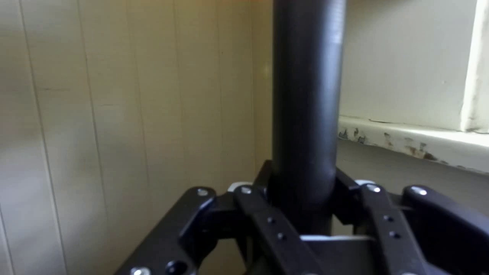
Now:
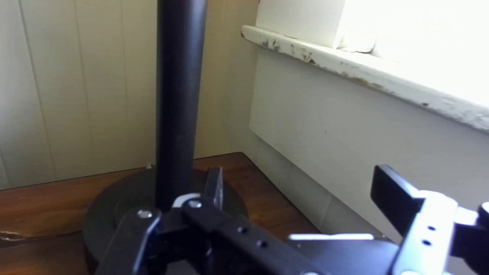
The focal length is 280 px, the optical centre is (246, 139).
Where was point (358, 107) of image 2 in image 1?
out of view
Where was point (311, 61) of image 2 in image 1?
[427, 156]
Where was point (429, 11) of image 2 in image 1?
out of view
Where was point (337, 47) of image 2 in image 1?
[468, 129]
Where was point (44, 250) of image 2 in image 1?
out of view
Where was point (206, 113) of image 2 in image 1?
hidden
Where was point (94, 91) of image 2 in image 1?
[158, 199]
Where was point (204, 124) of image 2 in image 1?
hidden
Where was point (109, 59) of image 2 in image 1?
[173, 165]
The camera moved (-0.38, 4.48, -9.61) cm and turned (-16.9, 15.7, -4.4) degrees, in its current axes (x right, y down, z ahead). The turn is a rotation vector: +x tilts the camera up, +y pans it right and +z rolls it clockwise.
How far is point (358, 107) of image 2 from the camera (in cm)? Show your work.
Same point in image 1: out of view, so can't triangulate
Estimated depth ≈ 29.2 cm
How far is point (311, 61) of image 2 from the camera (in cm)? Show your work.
Same point in image 1: (427, 156)
Lens distortion: small
Without the rotation = (427, 156) rotated by (16.9, -15.7, 4.4) degrees = (336, 85)
Shift in x = 336 − 311 = 25 px
Pixels from centre = 336 − 246 = 90 px
Depth = (focal length × move right − pixels from centre × move ahead) / shift = (280 × (-0.38) − 90 × (-9.61)) / 25 = (-106.4 − (-864.9)) / 25 = 758.5 / 25 = 30.3 cm
